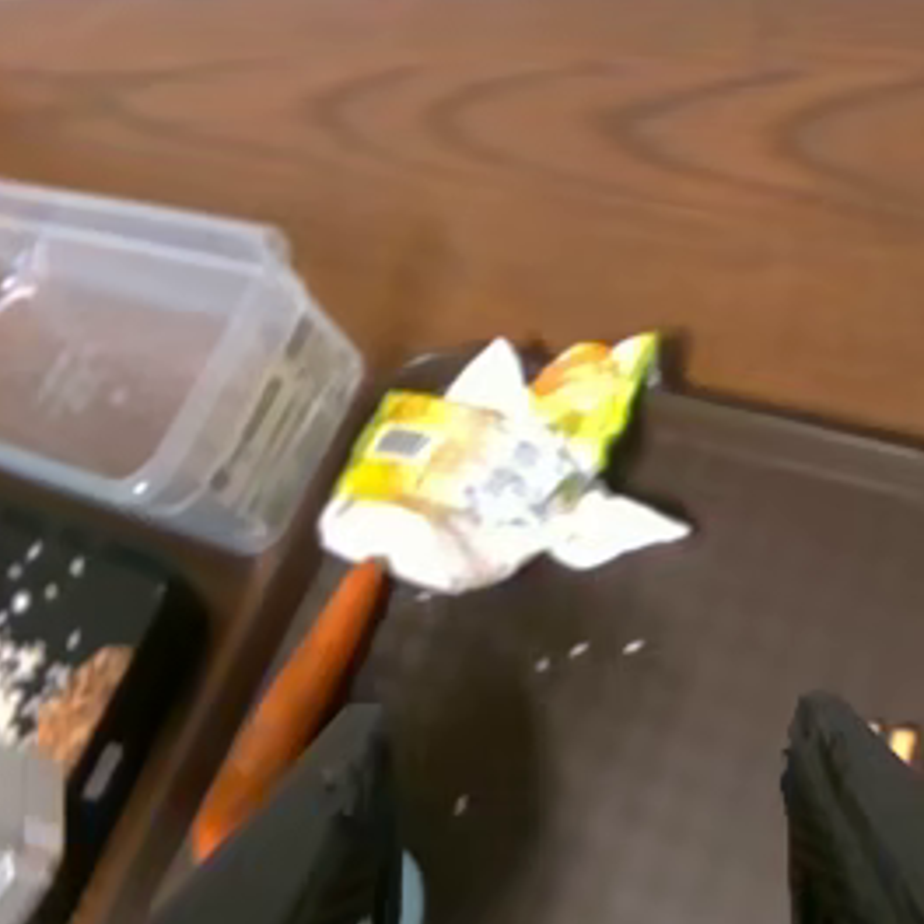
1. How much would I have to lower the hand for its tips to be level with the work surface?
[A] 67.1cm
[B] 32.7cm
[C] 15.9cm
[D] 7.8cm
B
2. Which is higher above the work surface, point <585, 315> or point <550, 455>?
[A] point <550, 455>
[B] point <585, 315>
A
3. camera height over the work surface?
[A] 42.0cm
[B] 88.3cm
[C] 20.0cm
A
